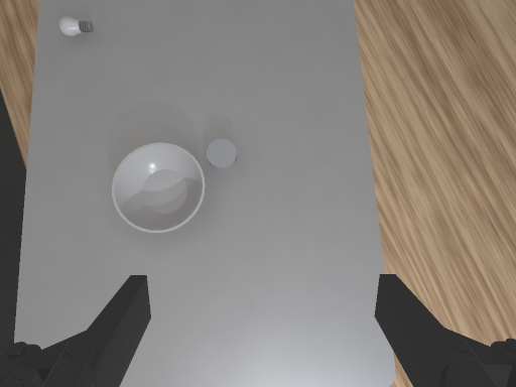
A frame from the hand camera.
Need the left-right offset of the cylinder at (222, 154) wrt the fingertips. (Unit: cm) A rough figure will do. Maybe 4 cm to the left.
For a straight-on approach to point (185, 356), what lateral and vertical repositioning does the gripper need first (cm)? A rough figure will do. 8 cm to the left and 22 cm down.
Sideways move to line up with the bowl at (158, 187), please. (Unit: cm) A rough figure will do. Something like 12 cm to the left.
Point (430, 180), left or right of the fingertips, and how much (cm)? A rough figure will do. Looks like 23 cm to the right.
